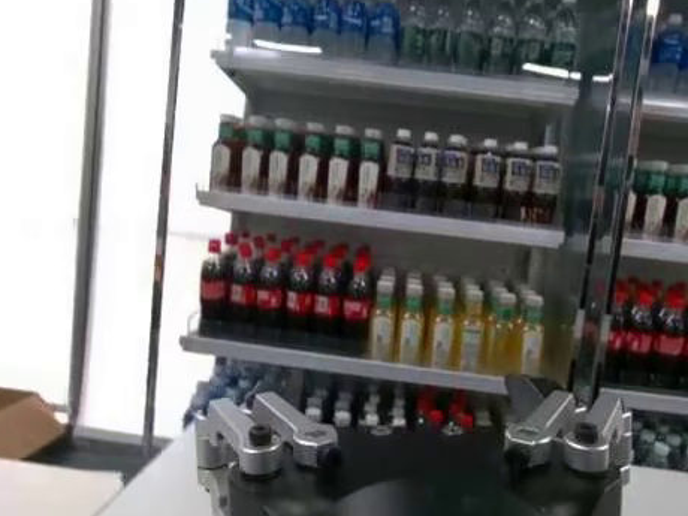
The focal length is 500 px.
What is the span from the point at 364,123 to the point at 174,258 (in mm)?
842

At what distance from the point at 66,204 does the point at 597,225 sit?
1.846 metres

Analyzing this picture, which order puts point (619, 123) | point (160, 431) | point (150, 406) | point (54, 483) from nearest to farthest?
point (54, 483) < point (619, 123) < point (150, 406) < point (160, 431)

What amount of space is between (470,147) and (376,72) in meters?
0.290

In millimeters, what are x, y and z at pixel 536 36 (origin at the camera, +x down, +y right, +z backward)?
(-535, 465, -1163)

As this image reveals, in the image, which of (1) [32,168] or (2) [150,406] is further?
(1) [32,168]

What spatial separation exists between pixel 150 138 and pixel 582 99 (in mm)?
1484

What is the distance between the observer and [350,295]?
1186 mm

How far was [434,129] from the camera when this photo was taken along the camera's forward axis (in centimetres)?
143.9

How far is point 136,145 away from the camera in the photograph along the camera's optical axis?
6.187 feet

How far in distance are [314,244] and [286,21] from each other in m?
0.574

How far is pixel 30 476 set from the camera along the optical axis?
487 mm

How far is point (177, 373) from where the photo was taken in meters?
1.820

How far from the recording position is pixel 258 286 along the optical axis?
3.972 ft

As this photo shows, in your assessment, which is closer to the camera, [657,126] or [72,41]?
[657,126]

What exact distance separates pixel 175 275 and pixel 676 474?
5.232 feet

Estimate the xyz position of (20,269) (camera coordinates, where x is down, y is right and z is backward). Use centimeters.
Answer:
(4.7, -125.1, -198.6)

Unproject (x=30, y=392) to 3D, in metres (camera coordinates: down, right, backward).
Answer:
(0.517, -1.201, -1.963)

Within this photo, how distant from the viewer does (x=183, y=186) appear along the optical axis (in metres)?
1.780

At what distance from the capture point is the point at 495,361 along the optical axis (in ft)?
3.810

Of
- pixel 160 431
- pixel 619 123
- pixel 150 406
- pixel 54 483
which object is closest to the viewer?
pixel 54 483

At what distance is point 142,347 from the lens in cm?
193.6

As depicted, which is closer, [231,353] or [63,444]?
[231,353]
